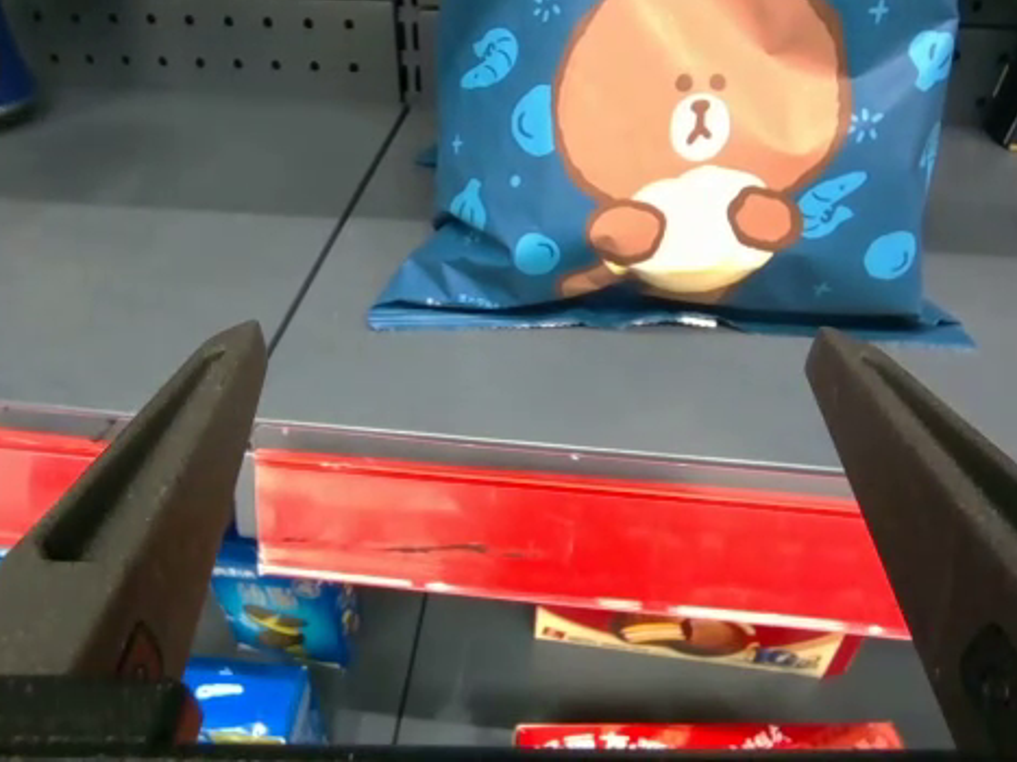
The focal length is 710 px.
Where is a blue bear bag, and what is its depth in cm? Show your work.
Pixel: (691, 140)
Endpoints: (438, 158), (935, 158)
Size in pixels = 935 − 438 = 497 px
Real size ≈ 15.4 cm
Distance = focal length × real size / size in pixels = 710 × 15.4 / 497 = 22.0 cm
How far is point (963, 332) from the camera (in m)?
0.245
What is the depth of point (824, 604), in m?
0.203
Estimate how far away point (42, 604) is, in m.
0.068
